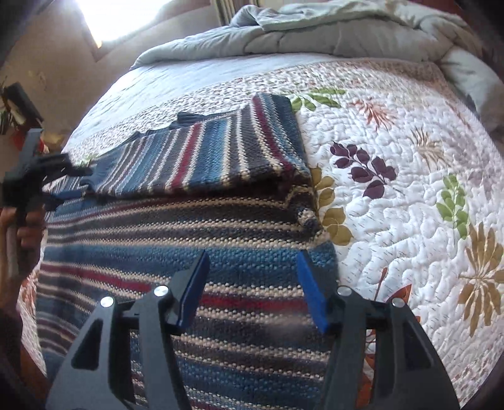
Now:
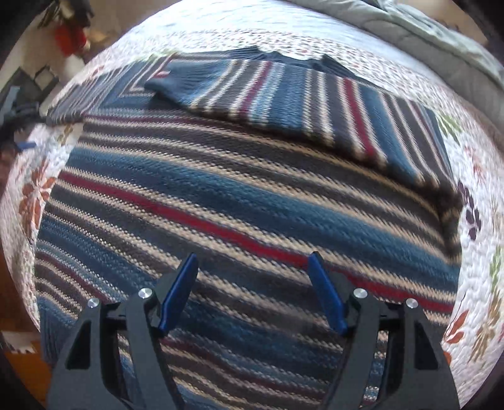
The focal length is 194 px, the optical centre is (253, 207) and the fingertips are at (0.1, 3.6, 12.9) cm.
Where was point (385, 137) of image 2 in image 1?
[207, 161]
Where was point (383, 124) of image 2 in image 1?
[213, 148]
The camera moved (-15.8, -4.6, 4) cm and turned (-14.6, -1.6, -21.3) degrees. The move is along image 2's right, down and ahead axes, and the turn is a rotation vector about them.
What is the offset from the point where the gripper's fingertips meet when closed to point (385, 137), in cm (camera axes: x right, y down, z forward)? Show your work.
Match in image 1: (207, 161)
Lens distortion: too large to triangulate
Depth by eye ≈ 16.0 cm
Right of the camera ≈ 14.0 cm
Down from the camera ≈ -7.4 cm
Offset = (right, down, depth) − fingertips = (14.0, -7.4, 16.0) − (0.1, 3.6, 12.9) = (13.9, -11.0, 3.1) cm
If I closed now, would that point be between the fingertips? no
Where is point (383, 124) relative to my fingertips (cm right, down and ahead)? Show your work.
Match in image 1: (213, 148)
Lens distortion: too large to triangulate
Depth by eye ≈ 16.7 cm
Right of the camera ≈ 14.8 cm
Down from the camera ≈ -9.4 cm
Offset = (right, down, depth) − fingertips = (14.8, -9.4, 16.7) − (0.1, 3.6, 12.9) = (14.7, -13.0, 3.8) cm
If I closed now, would that point be between the fingertips? no
